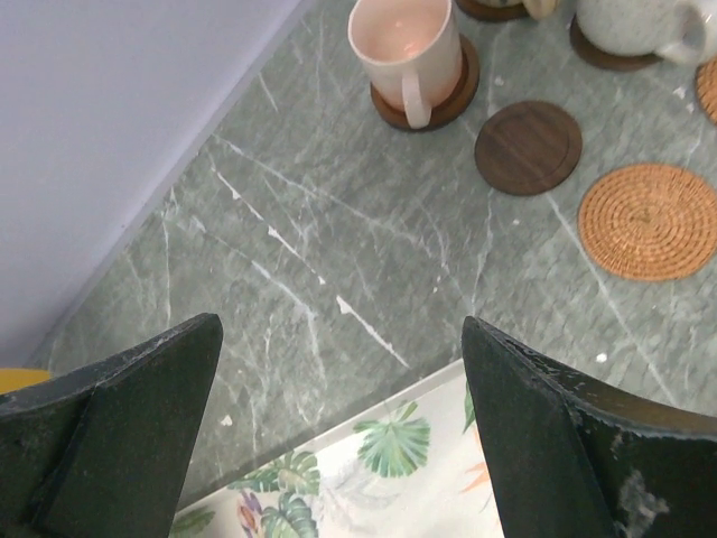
Q: Determine whether the spot at pixel (x=383, y=335) is positioned farther from the camera than the spot at pixel (x=312, y=85). True or false?
A: false
Q: Please report the distance between the lens and the spot at pixel (x=608, y=104). Measure in inches.
A: 15 inches
Q: Say whether the spot at pixel (x=146, y=511) is located less than 2 inches from the camera that shot this. True or false?
A: false
Q: Figure out whether the spot at pixel (x=634, y=90) or the spot at pixel (x=87, y=304) is nearer the camera.
A: the spot at pixel (x=634, y=90)
Q: Depth of the spot at pixel (x=374, y=296) from the viewer in inches?
A: 17 inches
